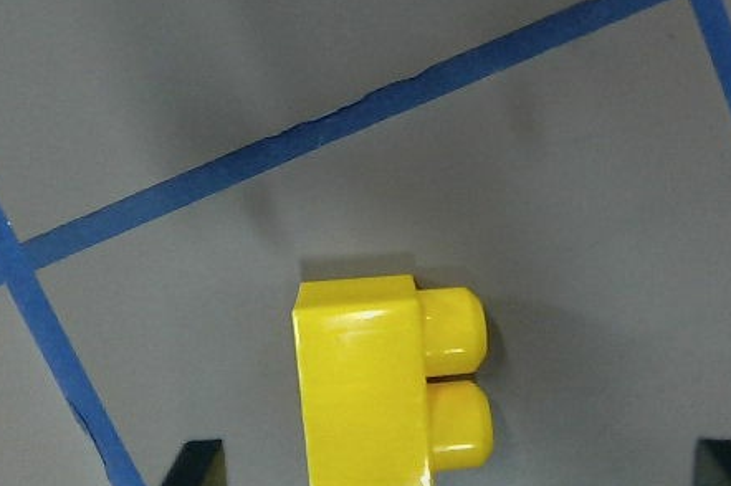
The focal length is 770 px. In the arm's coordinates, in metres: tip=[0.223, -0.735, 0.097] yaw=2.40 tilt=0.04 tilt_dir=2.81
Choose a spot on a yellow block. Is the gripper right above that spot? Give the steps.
Yellow block: pixel (369, 392)
Going straight down, the gripper lands at: (440, 351)
Gap right in the image: about -0.021 m
Gap up in the image: about -0.011 m
Image right, in the arm's axes = (cos(yaw), sin(yaw)) = (cos(2.40), sin(2.40)) = (-0.737, 0.675)
Image up, in the arm's axes = (-sin(yaw), cos(yaw)) = (-0.675, -0.737)
Move = gap right * image right + gap up * image up = -0.021 * (-0.737, 0.675) + (-0.011) * (-0.675, -0.737) = (0.023, -0.006) m
New position = tip + move = (0.223, -0.735) + (0.023, -0.006) = (0.246, -0.741) m
Distance to move = sqrt(0.023^2 + (-0.006)^2) = 0.024 m
Lined up (within 0.02 m)? 0.024 >= 0.02, so no
